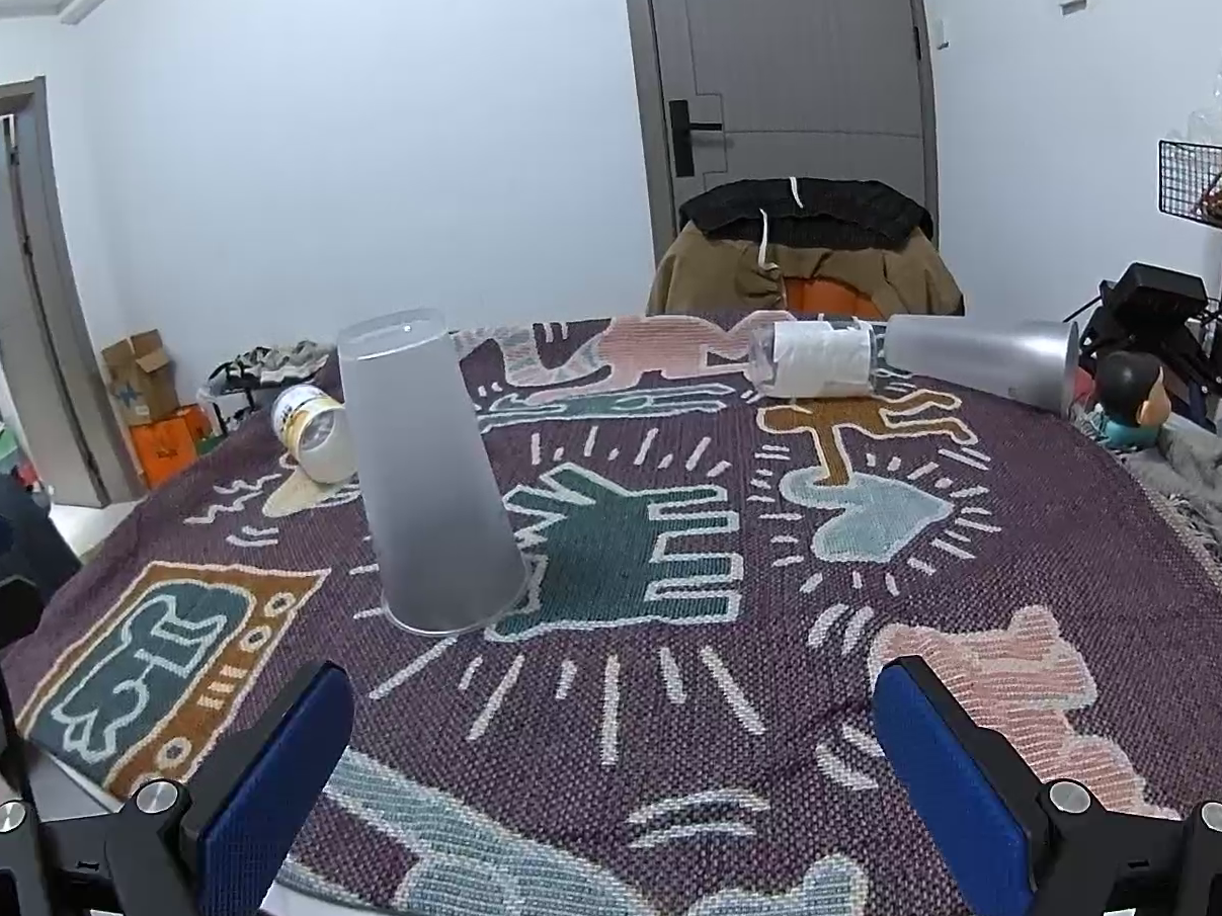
1. Using the camera axes x forward, y left, z up, what are the x, y, z coordinates of the frosted translucent cup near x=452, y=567 in metres?
(0.294, 0.077, -0.040)
